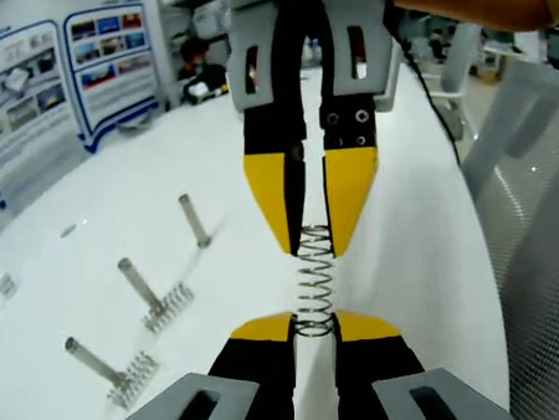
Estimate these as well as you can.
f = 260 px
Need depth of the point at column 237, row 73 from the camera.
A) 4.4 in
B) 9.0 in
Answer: A) 4.4 in
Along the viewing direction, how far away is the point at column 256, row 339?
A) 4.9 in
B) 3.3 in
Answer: B) 3.3 in
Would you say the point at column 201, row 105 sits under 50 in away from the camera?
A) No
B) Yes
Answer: B) Yes
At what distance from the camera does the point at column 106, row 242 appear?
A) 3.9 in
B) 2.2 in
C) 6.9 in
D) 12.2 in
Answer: D) 12.2 in
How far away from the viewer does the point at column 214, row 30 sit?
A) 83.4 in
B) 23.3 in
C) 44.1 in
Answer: A) 83.4 in
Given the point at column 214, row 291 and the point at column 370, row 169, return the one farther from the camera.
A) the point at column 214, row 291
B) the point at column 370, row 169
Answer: A) the point at column 214, row 291
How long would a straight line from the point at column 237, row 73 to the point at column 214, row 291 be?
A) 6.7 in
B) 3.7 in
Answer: A) 6.7 in
